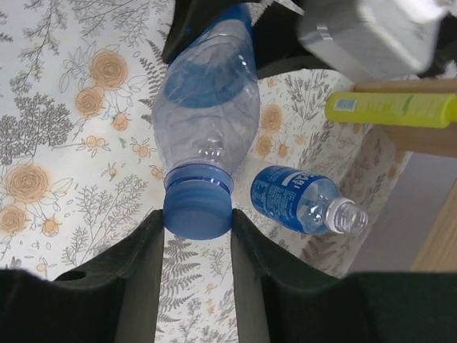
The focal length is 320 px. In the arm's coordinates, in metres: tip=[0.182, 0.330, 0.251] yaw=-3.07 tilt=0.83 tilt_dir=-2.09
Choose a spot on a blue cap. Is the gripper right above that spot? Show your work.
Blue cap: pixel (198, 209)
Spot straight below the gripper: (198, 217)
Error right in the image ≈ -0.007 m
Error up in the image ≈ 0.009 m
Image right, in the arm's axes = (cos(yaw), sin(yaw)) = (cos(-3.07), sin(-3.07)) = (-0.997, -0.072)
Image up, in the arm's axes = (-sin(yaw), cos(yaw)) = (0.072, -0.997)
Move = error right × image right + error up × image up = -0.007 × (-0.997, -0.072) + 0.009 × (0.072, -0.997) = (0.008, -0.008) m
New position = tip + move = (0.182, 0.330) + (0.008, -0.008) = (0.190, 0.322) m
Length of the move = √(0.008² + (-0.008)²) = 0.011 m
Lined up (within 0.02 m)? 0.011 < 0.02, so yes
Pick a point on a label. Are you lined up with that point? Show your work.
Label: pixel (278, 188)
Spot straight below the gripper: (198, 217)
Error right in the image ≈ 0.146 m
Error up in the image ≈ -0.027 m (measured parallel to the ground, though from here the point appears above the landing spot)
Image right, in the arm's axes = (cos(yaw), sin(yaw)) = (cos(-3.07), sin(-3.07)) = (-0.997, -0.072)
Image up, in the arm's axes = (-sin(yaw), cos(yaw)) = (0.072, -0.997)
Move = error right × image right + error up × image up = 0.146 × (-0.997, -0.072) + (-0.027) × (0.072, -0.997) = (-0.148, 0.016) m
New position = tip + move = (0.182, 0.330) + (-0.148, 0.016) = (0.034, 0.346) m
Length of the move = √((-0.148)² + 0.016²) = 0.149 m
Lined up (within 0.02 m)? 0.149 ≥ 0.02, so no
